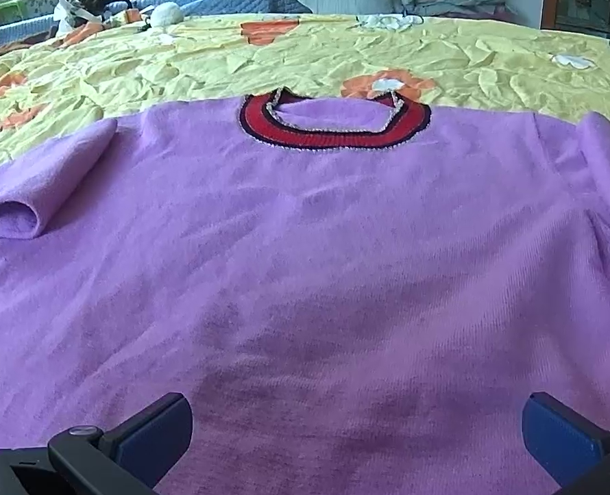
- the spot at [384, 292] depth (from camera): 25.0 centimetres
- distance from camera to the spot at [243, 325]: 24.0 centimetres
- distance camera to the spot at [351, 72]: 53.7 centimetres
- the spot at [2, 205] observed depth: 33.1 centimetres
